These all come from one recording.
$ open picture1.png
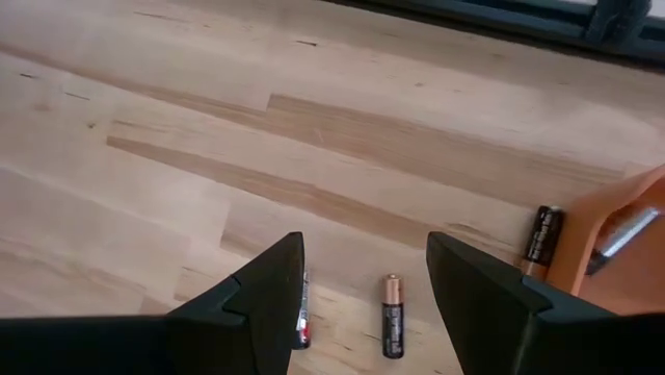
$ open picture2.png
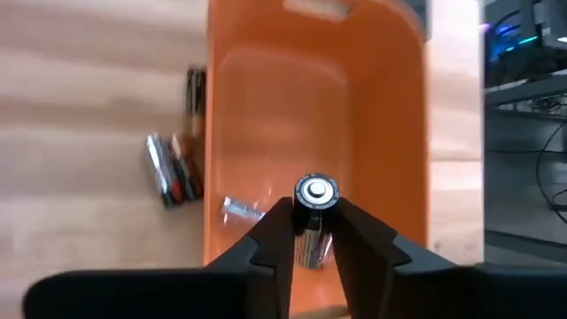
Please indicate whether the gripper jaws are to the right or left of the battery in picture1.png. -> left
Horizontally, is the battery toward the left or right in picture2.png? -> left
